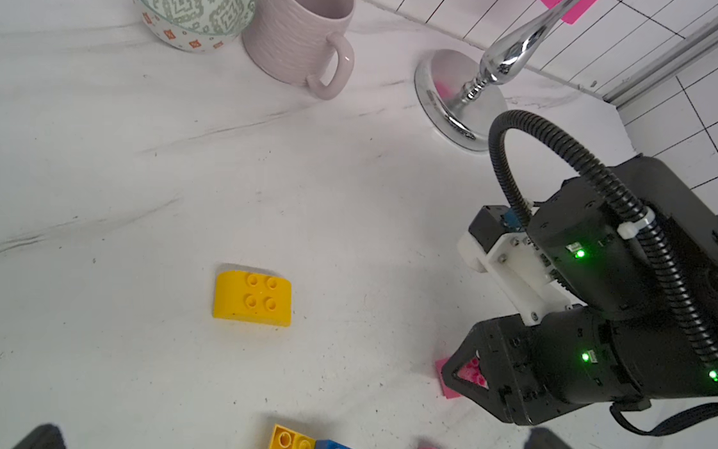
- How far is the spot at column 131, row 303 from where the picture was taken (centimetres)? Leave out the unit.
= 28.6
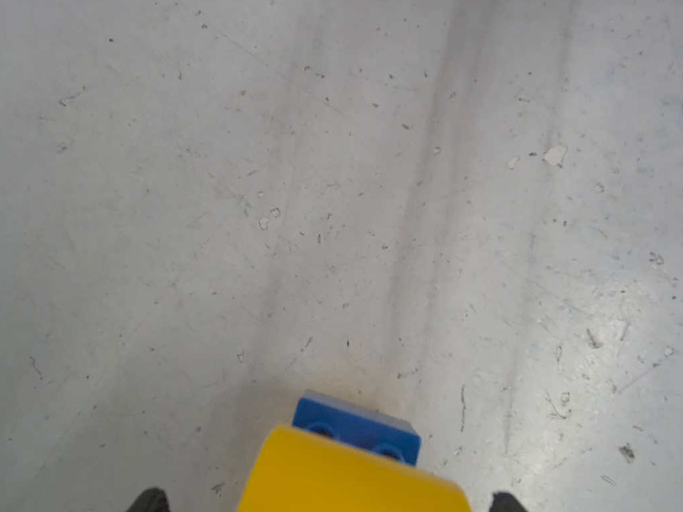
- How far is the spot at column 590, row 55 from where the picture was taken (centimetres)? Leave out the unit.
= 16.2
